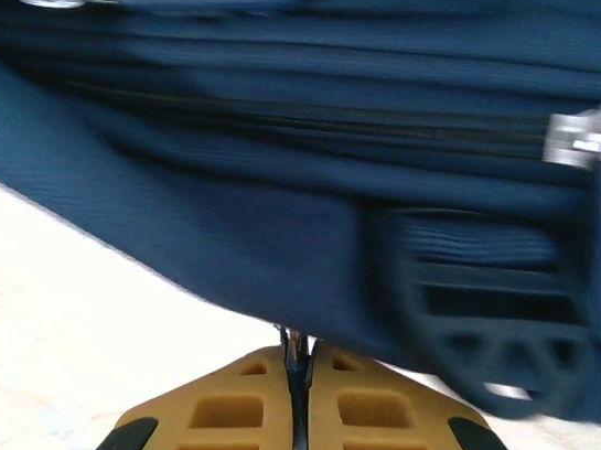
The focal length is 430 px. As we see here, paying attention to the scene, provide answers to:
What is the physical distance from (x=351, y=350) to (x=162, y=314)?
97mm

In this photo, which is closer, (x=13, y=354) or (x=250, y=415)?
(x=250, y=415)

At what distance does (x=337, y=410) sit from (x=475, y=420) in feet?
0.067

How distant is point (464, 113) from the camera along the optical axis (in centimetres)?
11.5

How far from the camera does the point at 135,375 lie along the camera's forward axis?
0.166 metres

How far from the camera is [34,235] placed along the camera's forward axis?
159mm

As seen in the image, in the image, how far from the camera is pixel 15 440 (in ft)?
0.589

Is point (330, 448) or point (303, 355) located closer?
point (330, 448)

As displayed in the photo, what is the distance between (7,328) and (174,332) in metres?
0.070

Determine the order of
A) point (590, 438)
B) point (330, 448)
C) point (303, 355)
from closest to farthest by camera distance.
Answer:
point (330, 448) → point (303, 355) → point (590, 438)

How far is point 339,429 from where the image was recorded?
2.43 inches

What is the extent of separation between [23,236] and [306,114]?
11.7cm

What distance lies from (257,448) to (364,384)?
23 millimetres

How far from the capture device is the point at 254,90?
0.119 meters

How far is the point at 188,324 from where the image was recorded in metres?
0.158

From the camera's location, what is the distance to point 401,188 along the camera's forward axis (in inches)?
4.65

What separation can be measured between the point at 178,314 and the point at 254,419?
92 millimetres

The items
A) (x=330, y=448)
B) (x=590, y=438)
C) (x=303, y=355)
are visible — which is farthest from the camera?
(x=590, y=438)

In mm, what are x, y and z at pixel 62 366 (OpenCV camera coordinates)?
(-93, 55, 169)

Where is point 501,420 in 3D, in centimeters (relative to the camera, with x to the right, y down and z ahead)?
(7.1, 7.0, 15.3)

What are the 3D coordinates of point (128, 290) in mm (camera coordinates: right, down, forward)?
(-63, 24, 158)

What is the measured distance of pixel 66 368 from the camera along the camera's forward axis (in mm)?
169
